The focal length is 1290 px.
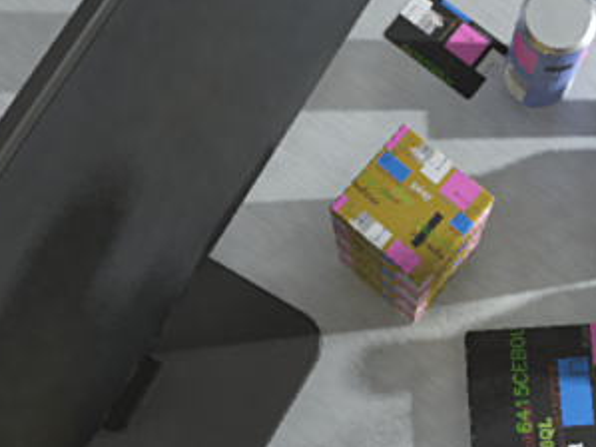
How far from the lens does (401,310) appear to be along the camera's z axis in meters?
0.933

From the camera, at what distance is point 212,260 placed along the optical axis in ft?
3.169

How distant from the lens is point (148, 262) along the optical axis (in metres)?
0.703

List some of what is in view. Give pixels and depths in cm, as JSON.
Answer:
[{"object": "monitor", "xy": [76, 272], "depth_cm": 59.9}, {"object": "can", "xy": [549, 44], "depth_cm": 85.2}]

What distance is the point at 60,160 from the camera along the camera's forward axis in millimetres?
505

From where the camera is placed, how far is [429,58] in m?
0.994

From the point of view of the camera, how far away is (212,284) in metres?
0.962
